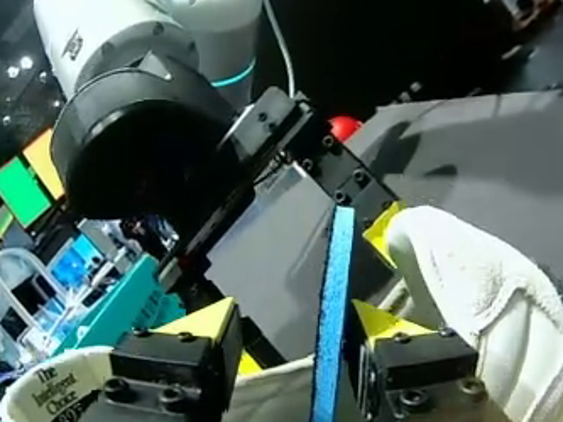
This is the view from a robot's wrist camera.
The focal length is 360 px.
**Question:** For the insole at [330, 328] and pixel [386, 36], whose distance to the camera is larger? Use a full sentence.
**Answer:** Of the insole at [330, 328] and pixel [386, 36], the more remote from the camera is pixel [386, 36].

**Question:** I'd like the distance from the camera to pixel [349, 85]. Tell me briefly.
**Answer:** Pixel [349, 85] sits 234.1 cm from the camera.

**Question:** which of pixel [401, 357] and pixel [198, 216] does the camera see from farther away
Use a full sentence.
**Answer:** Between pixel [401, 357] and pixel [198, 216], the more distant from the lens is pixel [198, 216].

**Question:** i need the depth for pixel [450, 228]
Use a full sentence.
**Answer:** Judging by eye, pixel [450, 228] is 9.4 cm from the camera.

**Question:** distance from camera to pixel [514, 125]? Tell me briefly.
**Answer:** The depth of pixel [514, 125] is 31.9 cm.

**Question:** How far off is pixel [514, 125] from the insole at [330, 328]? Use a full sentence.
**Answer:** In the real scene, the insole at [330, 328] and pixel [514, 125] are separated by 34.5 cm, point to point.

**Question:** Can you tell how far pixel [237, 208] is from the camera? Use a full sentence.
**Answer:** Relative to the camera, pixel [237, 208] sits at a depth of 19.0 cm.

